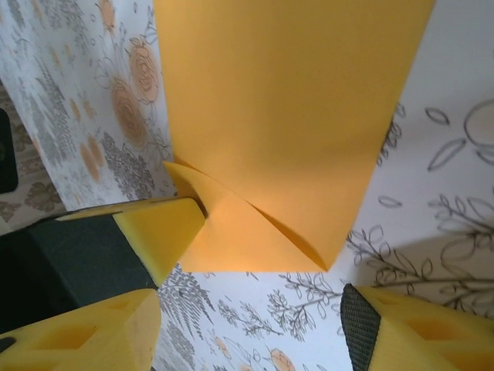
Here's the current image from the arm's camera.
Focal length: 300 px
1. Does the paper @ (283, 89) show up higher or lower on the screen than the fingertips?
higher
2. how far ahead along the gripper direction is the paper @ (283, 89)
2 centimetres
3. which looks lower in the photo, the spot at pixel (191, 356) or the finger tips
the spot at pixel (191, 356)
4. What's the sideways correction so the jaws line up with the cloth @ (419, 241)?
4 centimetres to the right
